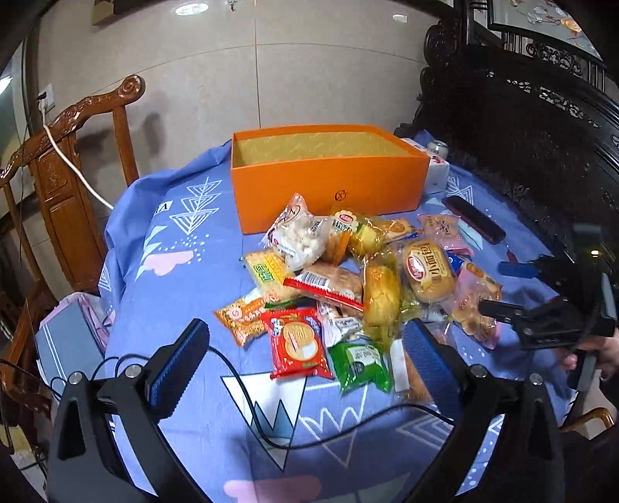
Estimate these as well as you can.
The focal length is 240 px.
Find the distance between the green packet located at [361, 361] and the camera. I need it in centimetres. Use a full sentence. The camera sees the green packet located at [361, 361] at a depth of 19.4 cm.
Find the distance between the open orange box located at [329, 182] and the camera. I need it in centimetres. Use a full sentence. The camera sees the open orange box located at [329, 182] at a depth of 34.3 cm.
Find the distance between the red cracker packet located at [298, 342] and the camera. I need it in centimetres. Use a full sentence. The camera sees the red cracker packet located at [298, 342] at a depth of 22.1 cm.
